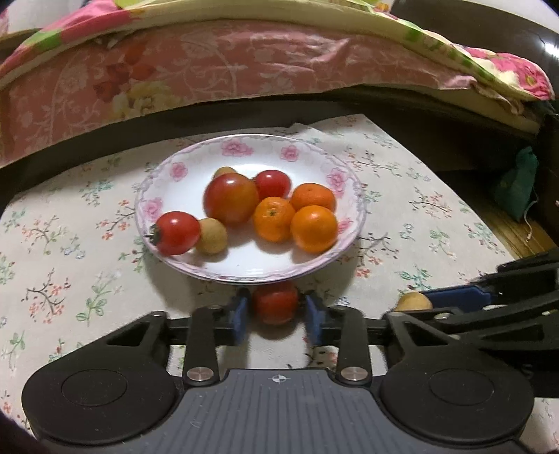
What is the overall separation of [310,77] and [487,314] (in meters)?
0.324

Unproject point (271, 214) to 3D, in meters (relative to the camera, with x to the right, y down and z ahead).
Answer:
(-0.005, -0.015, 0.177)

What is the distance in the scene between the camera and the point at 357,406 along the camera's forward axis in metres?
0.045

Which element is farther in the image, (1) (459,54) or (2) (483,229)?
(1) (459,54)

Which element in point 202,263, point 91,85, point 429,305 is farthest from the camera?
point 91,85

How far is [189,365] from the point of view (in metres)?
0.063

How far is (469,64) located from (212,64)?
524 mm

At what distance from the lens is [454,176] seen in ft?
1.950

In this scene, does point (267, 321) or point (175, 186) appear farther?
point (175, 186)

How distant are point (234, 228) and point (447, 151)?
1.863 ft

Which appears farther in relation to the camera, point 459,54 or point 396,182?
point 459,54

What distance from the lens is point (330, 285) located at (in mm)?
178

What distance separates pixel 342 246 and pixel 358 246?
53 millimetres

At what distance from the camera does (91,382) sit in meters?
0.045

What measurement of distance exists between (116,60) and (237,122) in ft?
0.587

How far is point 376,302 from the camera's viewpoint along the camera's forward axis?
168 mm

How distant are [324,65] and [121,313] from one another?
0.352 m

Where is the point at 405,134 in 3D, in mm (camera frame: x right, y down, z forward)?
(240, -192, 428)

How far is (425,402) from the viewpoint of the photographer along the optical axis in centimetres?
4.2

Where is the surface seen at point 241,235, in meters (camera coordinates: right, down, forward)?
(-0.028, 0.000, 0.195)

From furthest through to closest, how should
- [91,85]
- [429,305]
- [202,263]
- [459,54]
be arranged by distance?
[459,54], [91,85], [202,263], [429,305]

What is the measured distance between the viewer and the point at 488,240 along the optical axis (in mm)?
215

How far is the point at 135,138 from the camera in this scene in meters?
0.272
